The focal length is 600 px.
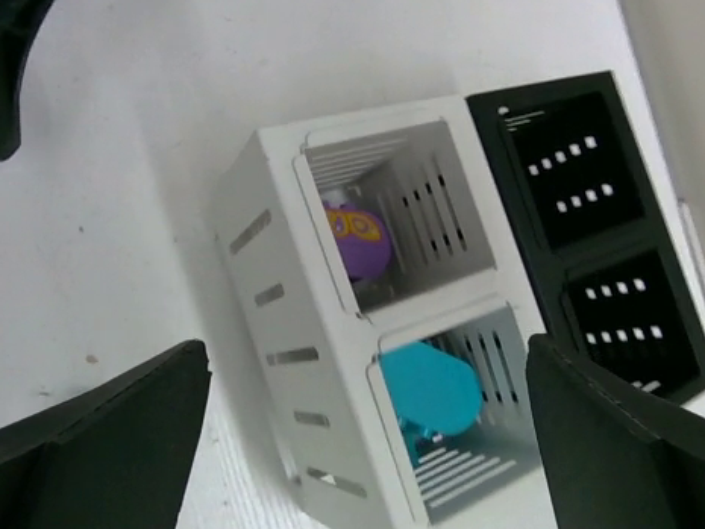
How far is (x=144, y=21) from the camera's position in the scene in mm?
368

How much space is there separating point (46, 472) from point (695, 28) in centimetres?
60.5

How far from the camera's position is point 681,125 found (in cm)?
54.6

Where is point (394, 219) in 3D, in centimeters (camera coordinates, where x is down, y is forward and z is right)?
(-2.6, 34.9, 2.5)

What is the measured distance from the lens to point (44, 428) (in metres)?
0.093

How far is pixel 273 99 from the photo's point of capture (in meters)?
0.392

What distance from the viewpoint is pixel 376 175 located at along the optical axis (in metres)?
0.347

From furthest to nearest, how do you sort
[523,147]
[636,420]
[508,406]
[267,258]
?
[523,147], [508,406], [267,258], [636,420]

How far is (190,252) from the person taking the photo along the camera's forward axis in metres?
0.354

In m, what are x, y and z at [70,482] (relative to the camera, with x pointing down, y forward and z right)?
(0.031, 0.087, -0.040)

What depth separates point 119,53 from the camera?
1.177ft

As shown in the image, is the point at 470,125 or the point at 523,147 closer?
the point at 470,125

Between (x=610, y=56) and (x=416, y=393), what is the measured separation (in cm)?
39.7

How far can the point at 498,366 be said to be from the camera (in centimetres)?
29.7

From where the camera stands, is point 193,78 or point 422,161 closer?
point 422,161

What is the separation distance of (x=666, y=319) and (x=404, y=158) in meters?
0.176

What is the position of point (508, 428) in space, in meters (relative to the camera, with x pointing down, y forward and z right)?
(0.084, 0.302, 0.080)

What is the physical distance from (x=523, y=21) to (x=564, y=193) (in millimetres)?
190

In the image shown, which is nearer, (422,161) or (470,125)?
(470,125)

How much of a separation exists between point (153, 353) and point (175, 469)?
8.73 inches

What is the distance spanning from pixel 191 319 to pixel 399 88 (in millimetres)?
218

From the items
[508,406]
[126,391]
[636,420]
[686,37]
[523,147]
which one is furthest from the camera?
[686,37]

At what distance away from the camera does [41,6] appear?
21.3 centimetres
